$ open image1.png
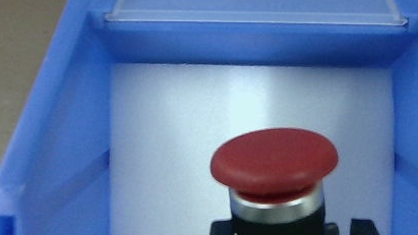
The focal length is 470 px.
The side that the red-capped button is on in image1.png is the right.
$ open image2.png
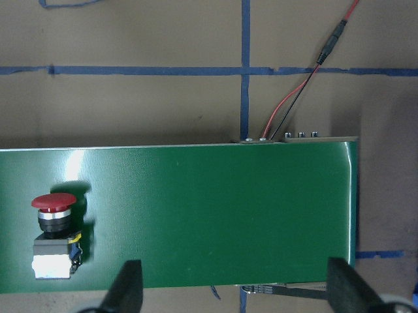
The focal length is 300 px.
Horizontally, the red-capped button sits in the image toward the left.
